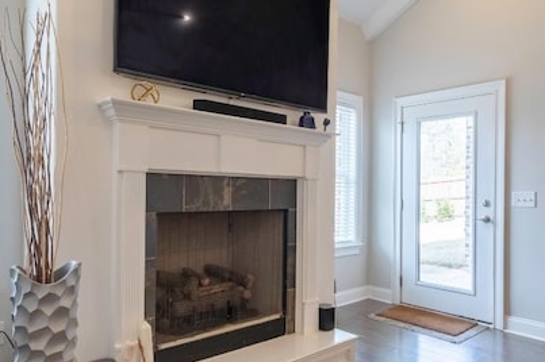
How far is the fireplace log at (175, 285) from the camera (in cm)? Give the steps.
Edge pixels: (156, 283), (199, 283)
Physical size ≈ 25.7 cm
Size in the image = 199 − 156 = 43 px
Focal length ≈ 420 px
Depth = focal length × physical size ÷ size in the image = 420 × 25.7 ÷ 43 = 251.0 cm
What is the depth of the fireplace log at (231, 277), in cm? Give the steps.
Edge pixels: (203, 267), (253, 282)
Physical size ≈ 34.9 cm
Size in the image = √((253 − 203)² + (282 − 267)²) = 52 px
Depth = focal length × physical size ÷ size in the image = 420 × 34.9 ÷ 52 = 281.9 cm
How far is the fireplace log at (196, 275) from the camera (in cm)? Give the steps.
Edge pixels: (181, 273), (212, 281)
Physical size ≈ 19.7 cm
Size in the image = √((212 − 181)² + (281 − 273)²) = 32 px
Depth = focal length × physical size ÷ size in the image = 420 × 19.7 ÷ 32 = 258.6 cm
